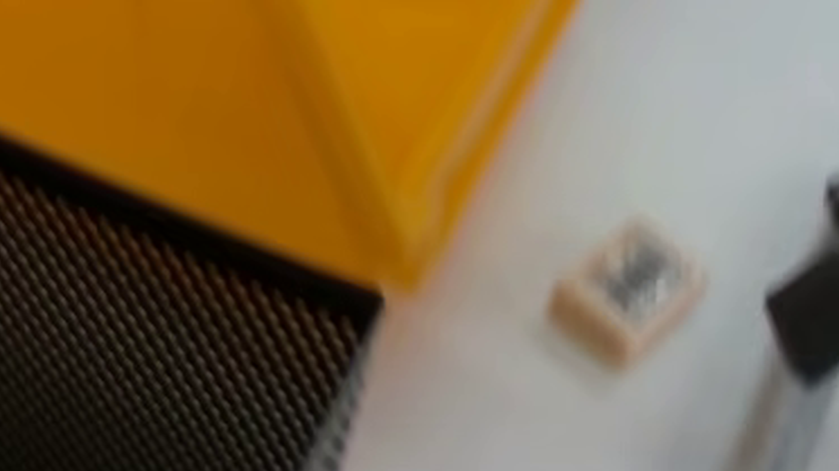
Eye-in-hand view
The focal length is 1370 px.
If the arm is centered on the trash can at pixel (7, 431) and needs to be centered on the eraser at pixel (639, 285), does it move right or left in the camera view? -> right
From the viewpoint of someone standing in front of the camera but facing away from the lens, on which side, right or left, does the trash can at pixel (7, 431) sit relative to the eraser at pixel (639, 285)? -> left
If this photo were rotated 180 degrees, which would then sit nearer the top edge, the trash can at pixel (7, 431) or the eraser at pixel (639, 285)? -> the trash can
